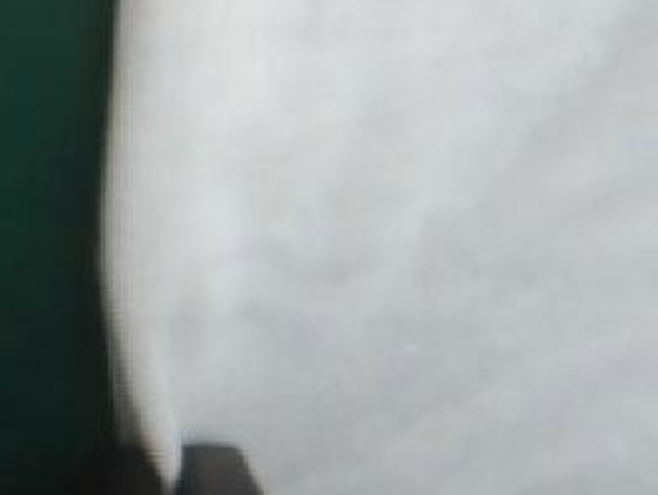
Please report the distance between the lens and the surface at <189, 491>.
A) 15 centimeters B) 11 centimeters C) 21 centimeters D) 7 centimeters
B
Compute the norm of the vector from the surface at <59, 440> to the surface at <18, 265>. (in cm) Round it.
2 centimeters
Looking at this photo, what's the depth of the surface at <18, 265>?
A) 10 centimeters B) 22 centimeters
A
